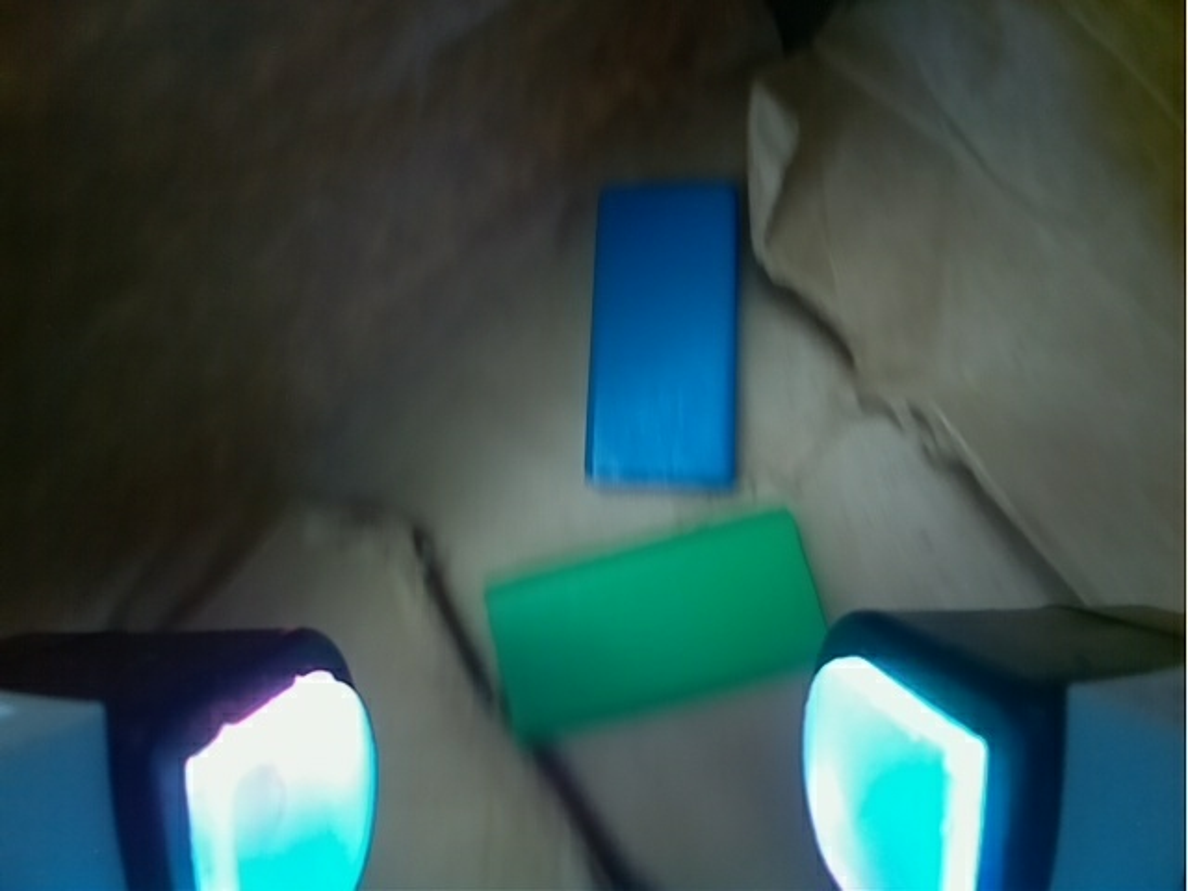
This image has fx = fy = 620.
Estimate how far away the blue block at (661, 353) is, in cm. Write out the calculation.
Actual span ≈ 6.3 cm
Edge pixels: (660, 485), (664, 184)
Apparent span = √((664 - 660)² + (485 - 184)²) = 301 px
Depth = focal length × actual span / apparent span = 620 × 6.3 / 301 = 13.0 cm
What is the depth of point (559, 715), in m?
0.114
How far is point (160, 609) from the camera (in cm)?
13.3
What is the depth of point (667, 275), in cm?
12.4
